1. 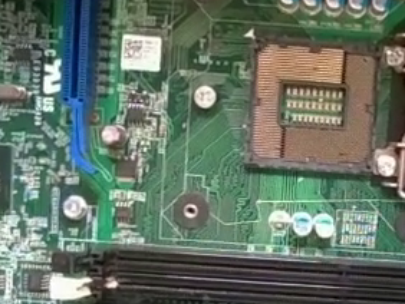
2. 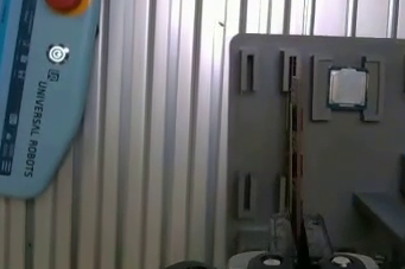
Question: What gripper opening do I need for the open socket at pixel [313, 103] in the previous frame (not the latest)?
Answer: I'd say 4.0 centimetres.

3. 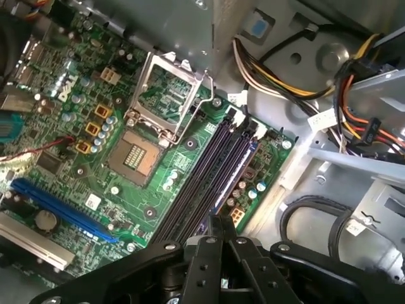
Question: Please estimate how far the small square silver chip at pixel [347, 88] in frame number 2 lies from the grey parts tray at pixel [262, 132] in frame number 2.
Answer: Straight line: 8.5 centimetres.

